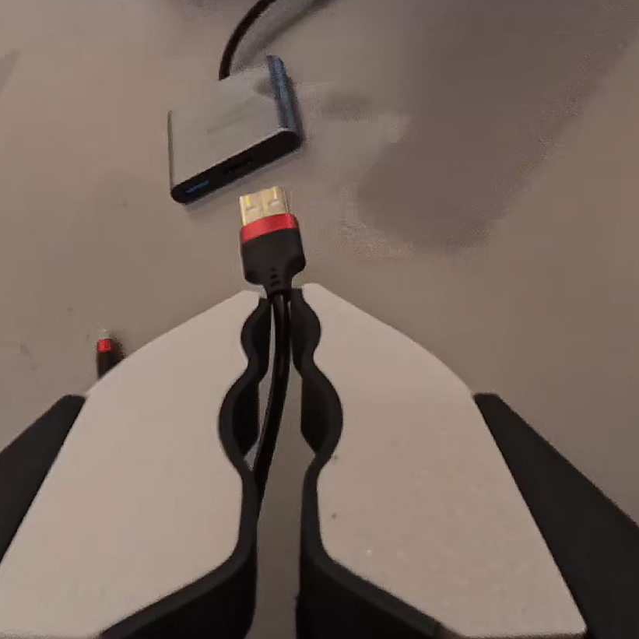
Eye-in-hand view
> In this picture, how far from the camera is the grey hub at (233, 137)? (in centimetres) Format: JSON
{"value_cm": 25.5}
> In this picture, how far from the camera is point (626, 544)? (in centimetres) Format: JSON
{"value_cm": 7.4}
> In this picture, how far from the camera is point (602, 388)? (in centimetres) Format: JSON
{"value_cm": 15.6}
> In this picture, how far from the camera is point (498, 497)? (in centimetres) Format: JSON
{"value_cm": 7.9}
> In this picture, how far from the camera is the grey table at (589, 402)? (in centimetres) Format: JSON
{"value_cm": 15.5}
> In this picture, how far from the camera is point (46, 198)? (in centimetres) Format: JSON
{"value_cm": 31.5}
